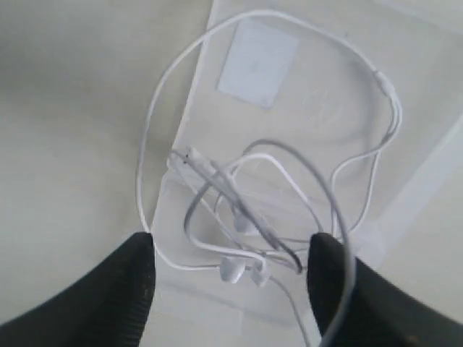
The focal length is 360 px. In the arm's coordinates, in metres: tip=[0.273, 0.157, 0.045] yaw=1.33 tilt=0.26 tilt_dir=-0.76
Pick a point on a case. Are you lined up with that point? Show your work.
Case: pixel (340, 87)
Where the gripper would land: (244, 159)
Gap right in the image ≈ 0.037 m
Gap up in the image ≈ 0.038 m
Image right, in the arm's axes = (cos(yaw), sin(yaw)) = (cos(1.33), sin(1.33)) = (0.238, 0.971)
Image up, in the arm's axes = (-sin(yaw), cos(yaw)) = (-0.971, 0.238)
Move = gap right * image right + gap up * image up = 0.037 * (0.238, 0.971) + 0.038 * (-0.971, 0.238) = (-0.028, 0.045) m
New position = tip + move = (0.273, 0.157) + (-0.028, 0.045) = (0.245, 0.202) m
Length of the move = sqrt((-0.028)^2 + 0.045^2) = 0.053 m
Lined up (within 0.02 m)? 0.053 >= 0.02, so no
